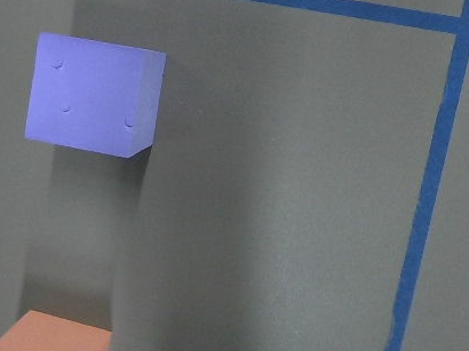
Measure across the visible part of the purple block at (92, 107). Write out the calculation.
Real span ≈ 5.8 cm
Opposite edges: (86, 148), (103, 42)
Span in pixels = sqrt((103 - 86)^2 + (148 - 42)^2) = 107 px
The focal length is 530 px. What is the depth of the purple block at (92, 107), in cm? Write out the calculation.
Depth = focal length * real span / span in pixels = 530 * 5.8 / 107 = 28.7 cm
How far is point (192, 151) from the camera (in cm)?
34.0
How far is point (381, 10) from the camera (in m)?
0.317
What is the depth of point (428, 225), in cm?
32.0
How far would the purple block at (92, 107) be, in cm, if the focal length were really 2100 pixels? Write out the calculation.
Depth = focal length * real span / span in pixels = 2100 * 5.8 / 107 = 113.8 cm
